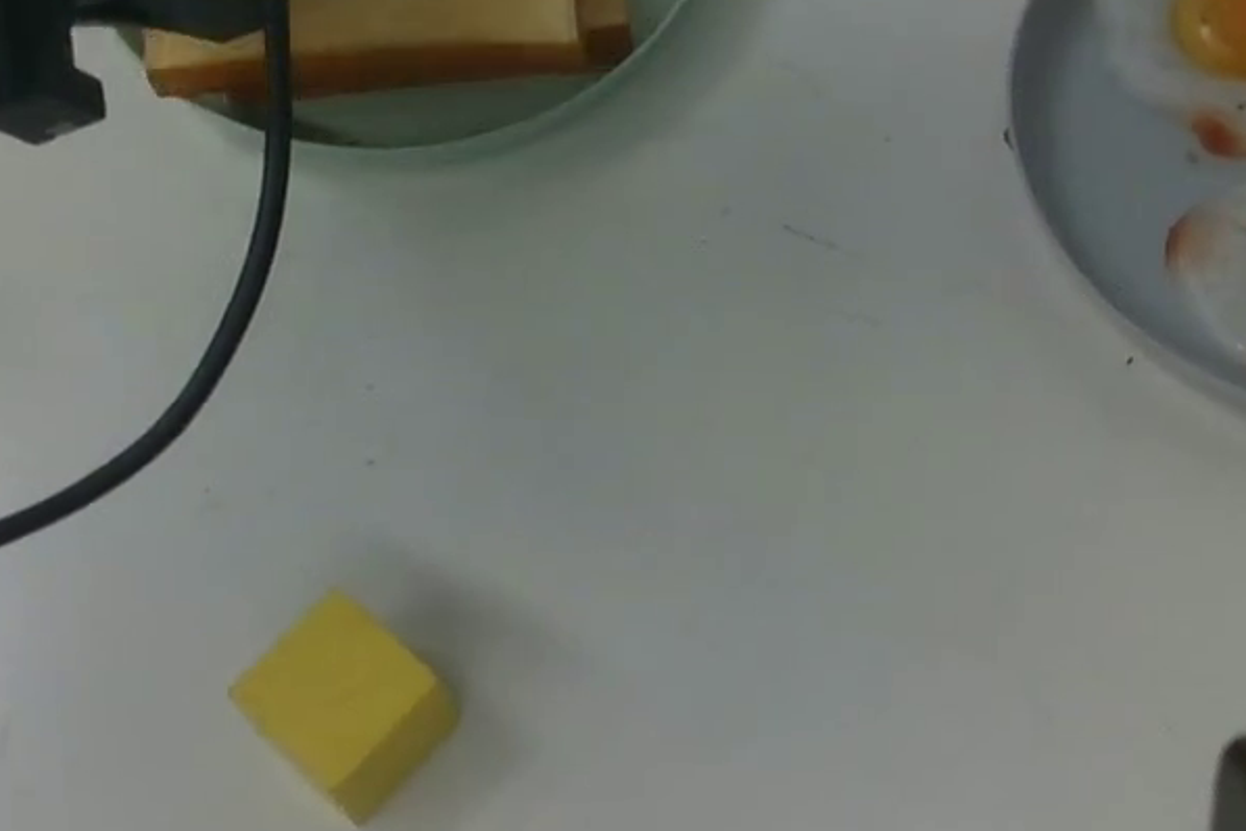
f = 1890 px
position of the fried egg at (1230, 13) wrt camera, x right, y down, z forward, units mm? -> (174, -112, 522)
